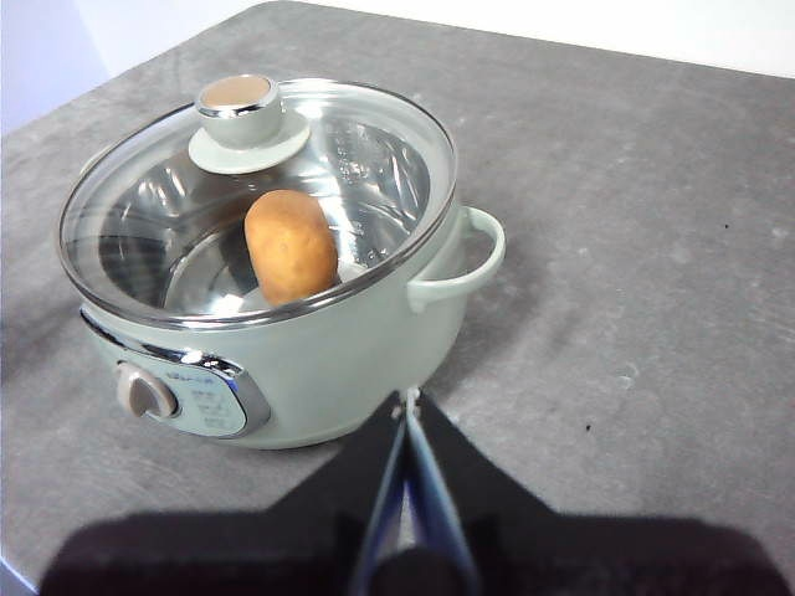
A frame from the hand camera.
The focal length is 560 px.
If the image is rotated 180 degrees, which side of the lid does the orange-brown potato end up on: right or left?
left
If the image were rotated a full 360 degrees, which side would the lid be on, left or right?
left
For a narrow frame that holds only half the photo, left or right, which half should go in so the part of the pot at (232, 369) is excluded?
right
